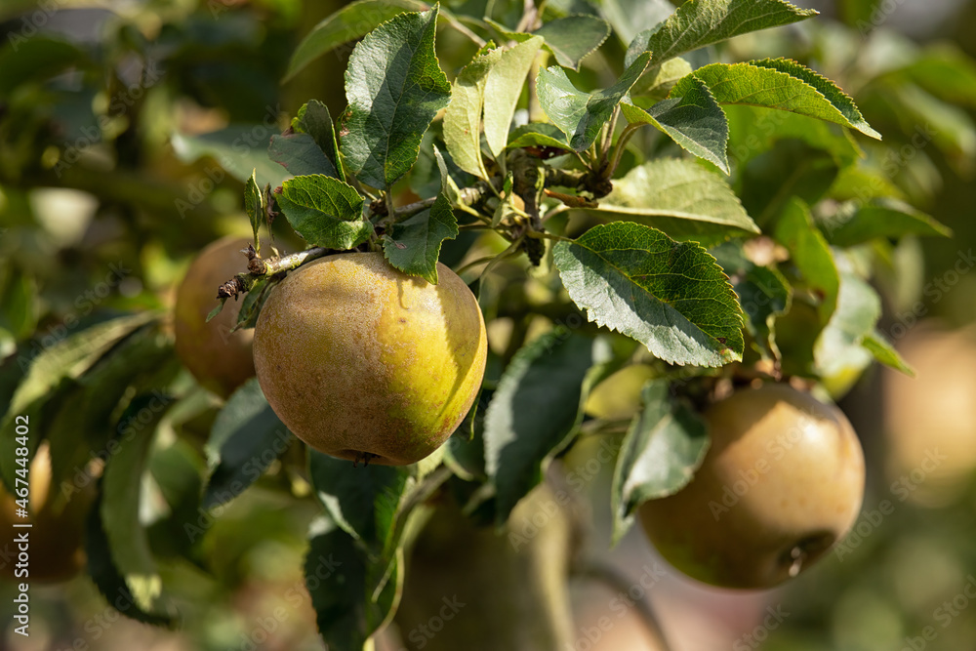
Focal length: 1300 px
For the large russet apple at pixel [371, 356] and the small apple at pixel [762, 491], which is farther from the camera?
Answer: small apple
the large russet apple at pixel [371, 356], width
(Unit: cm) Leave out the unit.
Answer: 6.0
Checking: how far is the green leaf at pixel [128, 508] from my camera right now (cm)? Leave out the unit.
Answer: 46.9
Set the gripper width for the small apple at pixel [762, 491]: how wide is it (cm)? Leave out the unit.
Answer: 6.2
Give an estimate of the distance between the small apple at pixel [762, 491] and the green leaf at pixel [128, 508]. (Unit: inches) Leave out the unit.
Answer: 8.8
